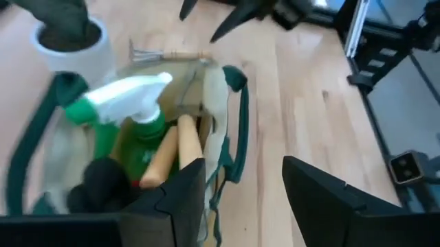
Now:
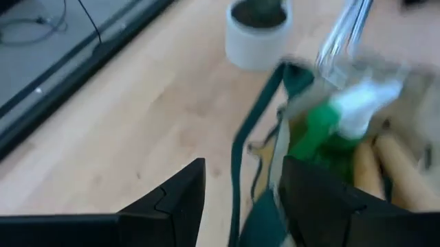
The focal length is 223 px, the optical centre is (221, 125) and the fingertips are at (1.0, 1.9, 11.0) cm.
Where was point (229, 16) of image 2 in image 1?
[36, 42]
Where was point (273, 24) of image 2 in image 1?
[91, 41]
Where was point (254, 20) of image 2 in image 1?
[66, 41]
